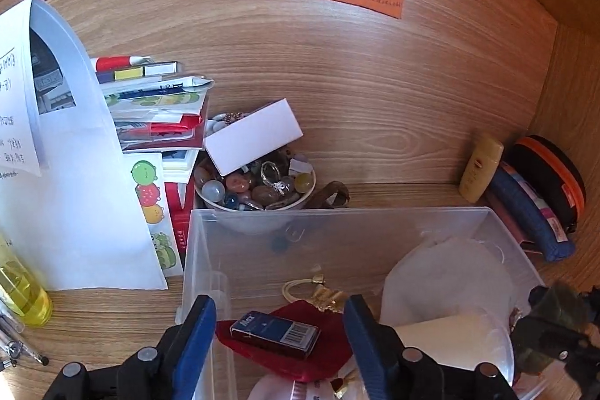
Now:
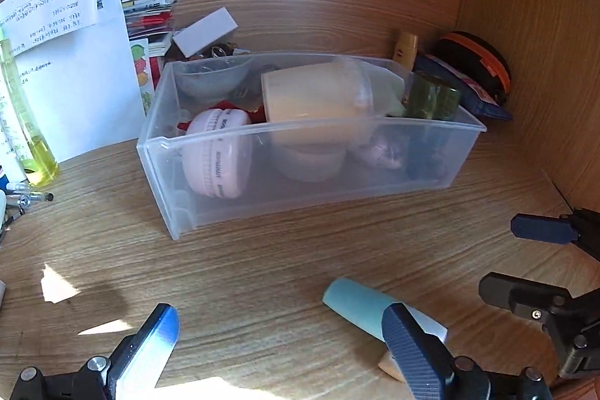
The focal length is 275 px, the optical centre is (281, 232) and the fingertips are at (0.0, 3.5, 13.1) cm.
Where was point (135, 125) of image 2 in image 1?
[147, 276]
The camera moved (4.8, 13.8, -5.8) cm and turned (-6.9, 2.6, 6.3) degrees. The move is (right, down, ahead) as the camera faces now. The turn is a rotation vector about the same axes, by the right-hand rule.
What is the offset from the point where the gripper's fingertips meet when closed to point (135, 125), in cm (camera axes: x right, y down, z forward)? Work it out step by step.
In image 1: (147, 276)
Lens distortion: too large to triangulate
Depth by eye: about 25.4 cm
Right of the camera: about -16.0 cm
Down from the camera: about -11.6 cm
Offset = (right, down, depth) - fingertips = (-16.0, -11.6, 25.4) - (0.0, 3.5, 13.1) = (-16.0, -15.1, 12.3) cm
Between the fingers? no
